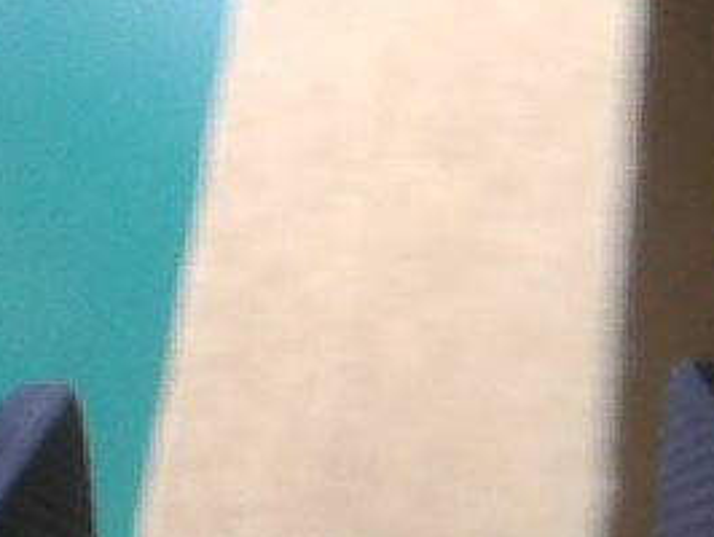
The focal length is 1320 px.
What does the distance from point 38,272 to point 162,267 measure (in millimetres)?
64

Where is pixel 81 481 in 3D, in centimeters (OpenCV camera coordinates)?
(-2.4, 1.8, 11.9)

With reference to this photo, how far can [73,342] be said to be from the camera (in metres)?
0.473

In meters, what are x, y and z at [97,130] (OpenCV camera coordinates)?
(-0.096, -0.051, 0.489)

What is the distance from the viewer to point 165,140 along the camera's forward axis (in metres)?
0.466

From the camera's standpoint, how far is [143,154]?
471 mm

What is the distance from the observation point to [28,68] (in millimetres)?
524

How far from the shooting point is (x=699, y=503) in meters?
0.107

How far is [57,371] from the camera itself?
47.4cm

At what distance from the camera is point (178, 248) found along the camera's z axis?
0.451m

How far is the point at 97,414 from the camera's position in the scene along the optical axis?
0.458 metres

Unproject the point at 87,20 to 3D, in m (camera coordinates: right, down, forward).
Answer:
(-0.105, -0.096, 0.508)

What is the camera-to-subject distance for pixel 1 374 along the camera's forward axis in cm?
49.3
